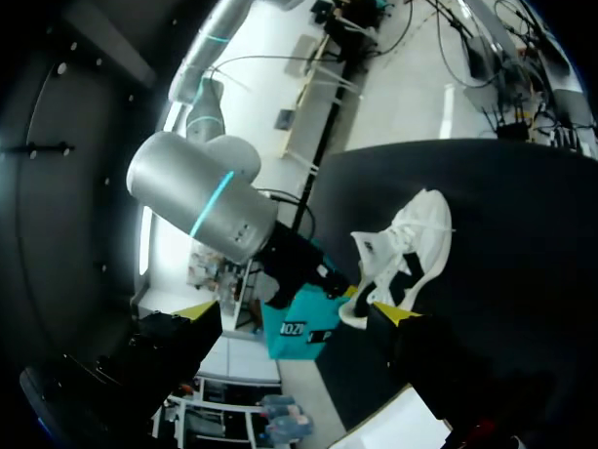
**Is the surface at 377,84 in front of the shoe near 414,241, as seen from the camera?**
no

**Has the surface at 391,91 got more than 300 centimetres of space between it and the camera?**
no

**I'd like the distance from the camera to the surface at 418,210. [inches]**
~11.7 inches

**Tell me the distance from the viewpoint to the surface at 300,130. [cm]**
~312.2 centimetres

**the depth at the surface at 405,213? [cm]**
~30.7 centimetres

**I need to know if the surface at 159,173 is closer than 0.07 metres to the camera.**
no

